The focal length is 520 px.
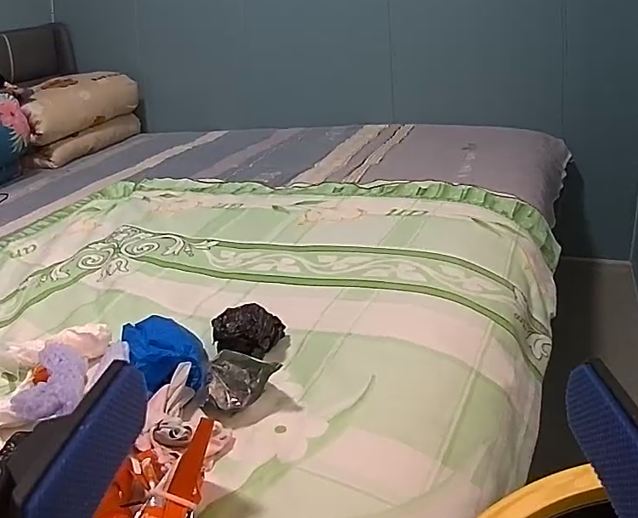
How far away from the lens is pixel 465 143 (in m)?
1.424

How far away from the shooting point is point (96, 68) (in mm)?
2314

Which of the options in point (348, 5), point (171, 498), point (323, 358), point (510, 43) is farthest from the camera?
point (348, 5)

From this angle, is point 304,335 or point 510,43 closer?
point 304,335

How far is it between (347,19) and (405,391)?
63.55 inches

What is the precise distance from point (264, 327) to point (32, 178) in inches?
61.50

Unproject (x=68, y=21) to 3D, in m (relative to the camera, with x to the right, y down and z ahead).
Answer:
(-1.334, -1.195, 2.294)

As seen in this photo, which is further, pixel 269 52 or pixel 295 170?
pixel 269 52

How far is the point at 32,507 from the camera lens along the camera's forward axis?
0.069 meters

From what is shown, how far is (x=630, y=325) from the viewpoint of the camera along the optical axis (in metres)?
1.280

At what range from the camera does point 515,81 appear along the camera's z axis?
61.52 inches

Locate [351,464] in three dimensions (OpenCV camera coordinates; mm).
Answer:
(21, 148, 355)

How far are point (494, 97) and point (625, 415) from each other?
1.712 metres

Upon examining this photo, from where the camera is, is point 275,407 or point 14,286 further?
point 14,286

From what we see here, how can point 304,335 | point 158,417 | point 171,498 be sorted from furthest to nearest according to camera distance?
point 304,335
point 158,417
point 171,498

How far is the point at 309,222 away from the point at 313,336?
32.4 cm

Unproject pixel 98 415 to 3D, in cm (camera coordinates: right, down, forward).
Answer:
(-4.5, 3.2, 9.5)

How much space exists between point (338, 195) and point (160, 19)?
163.0 centimetres

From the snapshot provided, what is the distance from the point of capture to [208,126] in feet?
7.046

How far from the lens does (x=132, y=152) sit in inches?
74.54

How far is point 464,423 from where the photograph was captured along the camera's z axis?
0.401 m

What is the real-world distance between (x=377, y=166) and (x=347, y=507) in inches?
40.60

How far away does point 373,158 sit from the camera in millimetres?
1365
